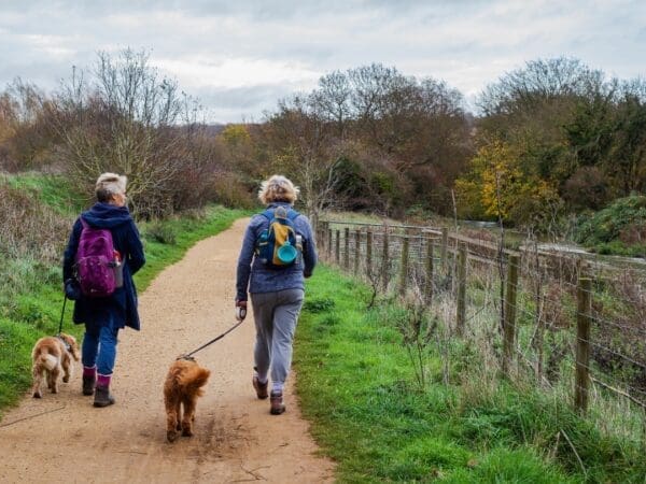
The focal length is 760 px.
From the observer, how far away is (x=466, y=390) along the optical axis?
620 centimetres

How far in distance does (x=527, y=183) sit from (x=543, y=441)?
38.8 m

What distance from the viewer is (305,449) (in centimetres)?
567

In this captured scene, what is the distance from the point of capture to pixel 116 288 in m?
6.68

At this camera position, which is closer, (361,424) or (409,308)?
(361,424)

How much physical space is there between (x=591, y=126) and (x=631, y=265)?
868 inches

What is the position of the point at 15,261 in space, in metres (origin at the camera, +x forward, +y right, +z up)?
(12.31, -5.03, -0.33)

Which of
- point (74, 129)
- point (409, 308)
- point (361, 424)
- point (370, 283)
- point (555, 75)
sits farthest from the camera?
point (555, 75)

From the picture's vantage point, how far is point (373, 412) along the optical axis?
631 centimetres

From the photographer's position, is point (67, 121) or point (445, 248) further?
point (67, 121)

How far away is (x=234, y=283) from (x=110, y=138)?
895 cm

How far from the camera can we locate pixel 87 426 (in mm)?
6101

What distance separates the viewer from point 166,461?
5.30m

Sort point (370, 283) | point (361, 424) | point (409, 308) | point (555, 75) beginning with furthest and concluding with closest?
point (555, 75), point (370, 283), point (409, 308), point (361, 424)

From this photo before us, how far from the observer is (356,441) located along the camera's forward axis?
572cm

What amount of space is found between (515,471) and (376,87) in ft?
153

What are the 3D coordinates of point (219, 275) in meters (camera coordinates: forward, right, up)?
(17.36, -2.38, -0.78)

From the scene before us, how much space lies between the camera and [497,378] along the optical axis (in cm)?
653

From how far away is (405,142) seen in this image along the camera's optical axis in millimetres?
48449

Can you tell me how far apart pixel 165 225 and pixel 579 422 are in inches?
829

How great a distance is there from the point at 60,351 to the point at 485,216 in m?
45.6

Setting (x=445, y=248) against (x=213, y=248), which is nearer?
(x=445, y=248)

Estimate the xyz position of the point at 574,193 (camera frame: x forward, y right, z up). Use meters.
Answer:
(39.10, 12.79, 2.49)
